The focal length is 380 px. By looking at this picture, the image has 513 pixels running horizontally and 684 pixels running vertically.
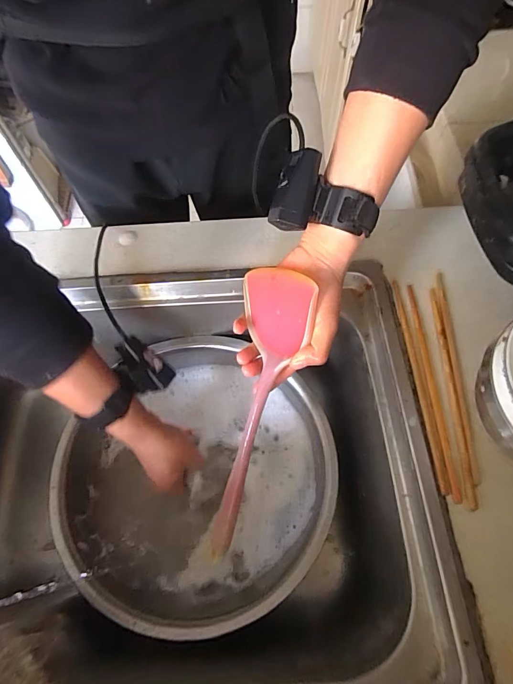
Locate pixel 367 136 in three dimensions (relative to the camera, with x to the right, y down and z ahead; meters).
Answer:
(0.095, -0.176, 0.325)

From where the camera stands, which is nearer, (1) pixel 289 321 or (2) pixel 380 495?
(1) pixel 289 321

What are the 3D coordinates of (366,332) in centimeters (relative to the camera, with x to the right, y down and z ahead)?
(12.7, -1.1, 43.9)

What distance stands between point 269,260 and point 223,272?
2.47 inches

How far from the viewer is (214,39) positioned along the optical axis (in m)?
0.380

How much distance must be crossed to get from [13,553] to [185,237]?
478 mm

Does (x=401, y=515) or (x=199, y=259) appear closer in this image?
(x=401, y=515)

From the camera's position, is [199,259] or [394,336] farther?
[199,259]

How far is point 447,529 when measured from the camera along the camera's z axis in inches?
13.30

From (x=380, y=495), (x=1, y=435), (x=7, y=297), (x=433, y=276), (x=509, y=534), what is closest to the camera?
(x=7, y=297)

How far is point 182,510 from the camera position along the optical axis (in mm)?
513

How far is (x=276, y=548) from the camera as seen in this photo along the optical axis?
0.479 meters

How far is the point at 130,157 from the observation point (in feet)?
1.603

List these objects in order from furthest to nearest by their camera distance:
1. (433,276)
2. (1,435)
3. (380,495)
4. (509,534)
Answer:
(1,435)
(433,276)
(380,495)
(509,534)

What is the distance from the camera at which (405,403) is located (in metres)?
0.384

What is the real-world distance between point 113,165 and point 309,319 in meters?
0.351

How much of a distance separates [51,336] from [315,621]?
43.3cm

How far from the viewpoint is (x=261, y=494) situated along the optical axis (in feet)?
1.671

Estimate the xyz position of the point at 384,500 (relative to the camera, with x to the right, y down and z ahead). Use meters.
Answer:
(0.133, 0.165, 0.394)

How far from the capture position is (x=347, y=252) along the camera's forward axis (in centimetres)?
35.5

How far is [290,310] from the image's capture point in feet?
1.182

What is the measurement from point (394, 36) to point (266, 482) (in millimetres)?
489

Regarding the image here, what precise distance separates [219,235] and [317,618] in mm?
484
